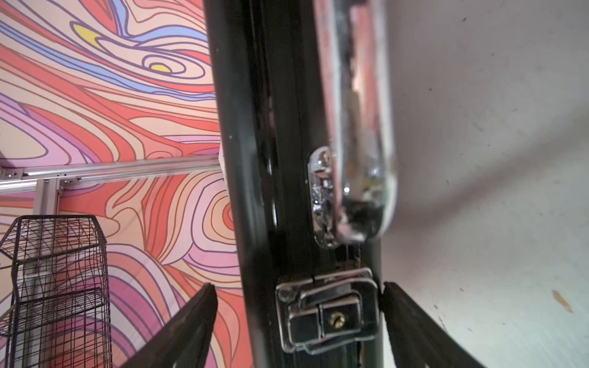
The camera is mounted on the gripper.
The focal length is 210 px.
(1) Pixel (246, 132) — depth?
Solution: 7.6 cm
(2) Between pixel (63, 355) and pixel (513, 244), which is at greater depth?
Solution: pixel (63, 355)
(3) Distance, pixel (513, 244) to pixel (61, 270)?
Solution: 64.2 cm
